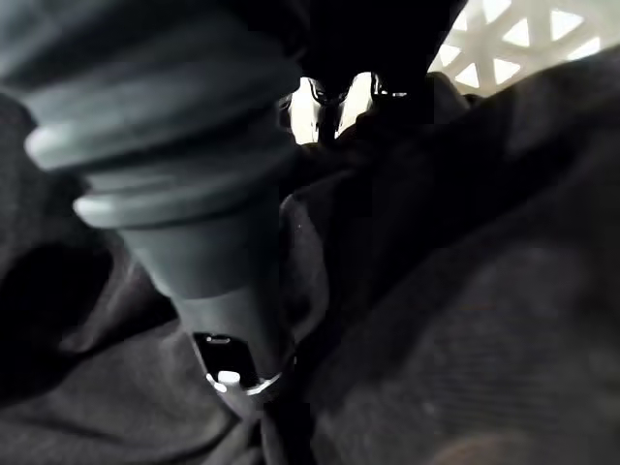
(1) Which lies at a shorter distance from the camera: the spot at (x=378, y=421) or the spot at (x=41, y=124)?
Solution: The spot at (x=41, y=124).
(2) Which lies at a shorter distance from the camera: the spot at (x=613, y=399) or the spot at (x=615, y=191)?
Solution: The spot at (x=613, y=399).
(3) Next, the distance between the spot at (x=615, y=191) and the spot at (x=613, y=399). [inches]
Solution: 2.3 inches.
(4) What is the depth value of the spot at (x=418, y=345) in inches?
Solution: 2.8 inches.
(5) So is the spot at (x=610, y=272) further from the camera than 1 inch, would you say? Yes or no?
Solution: Yes.
